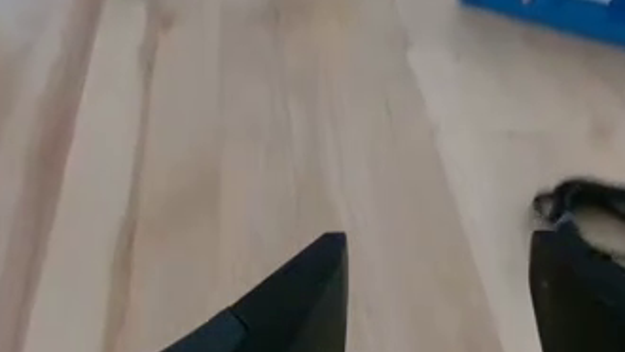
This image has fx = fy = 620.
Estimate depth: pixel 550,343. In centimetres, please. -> 9 centimetres
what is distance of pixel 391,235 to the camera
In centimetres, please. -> 34 centimetres
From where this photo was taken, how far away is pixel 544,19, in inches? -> 18 inches
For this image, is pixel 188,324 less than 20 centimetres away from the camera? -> no
